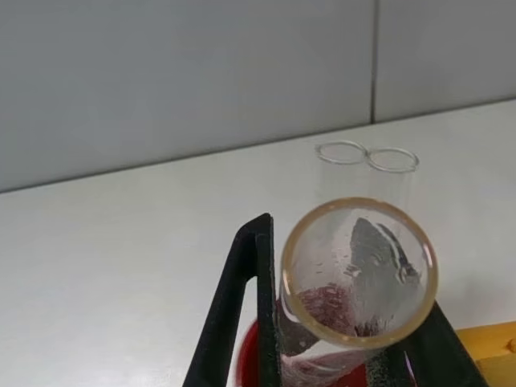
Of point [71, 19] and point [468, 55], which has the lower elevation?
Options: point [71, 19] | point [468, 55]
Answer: point [468, 55]
